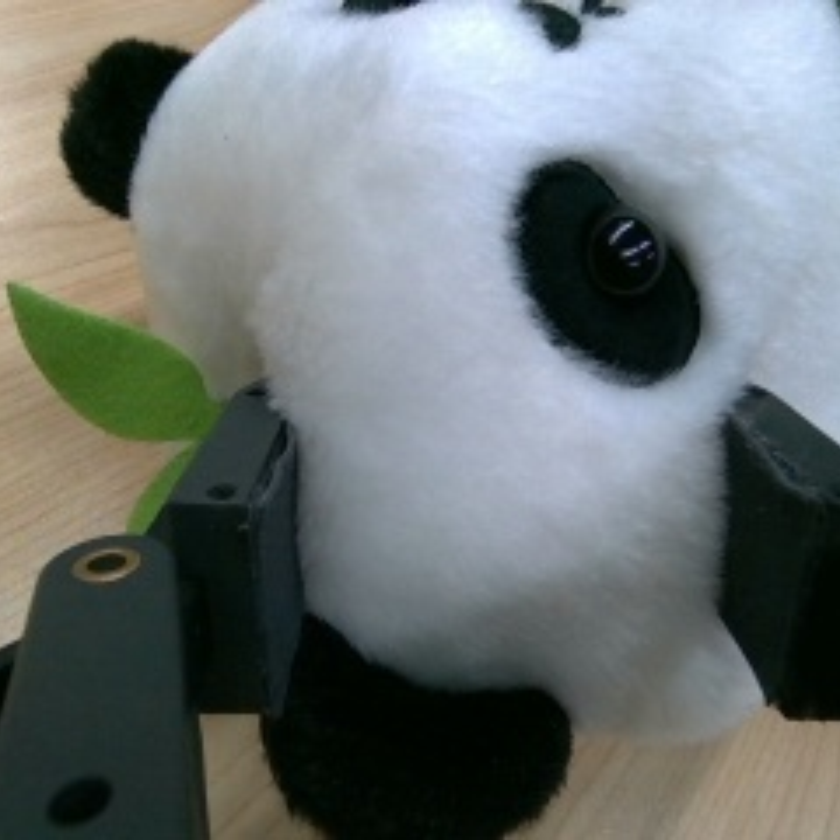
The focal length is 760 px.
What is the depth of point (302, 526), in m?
0.10
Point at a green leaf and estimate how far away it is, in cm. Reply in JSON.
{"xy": [113, 369], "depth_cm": 14.0}
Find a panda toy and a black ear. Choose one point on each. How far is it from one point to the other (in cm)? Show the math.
Panda toy: at (519, 222), depth ≈ 9.8 cm
Black ear: at (117, 92), depth ≈ 12.9 cm
Gap in the image plane ≈ 7.2 cm
Depth gap = 12.9 - 9.8 = 3.1 cm
Total distance = √(gap in the image plane² + depth gap²) = √(7.2² + 3.1²) = 7.8 cm
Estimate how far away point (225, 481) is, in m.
0.08
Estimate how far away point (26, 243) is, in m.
0.17
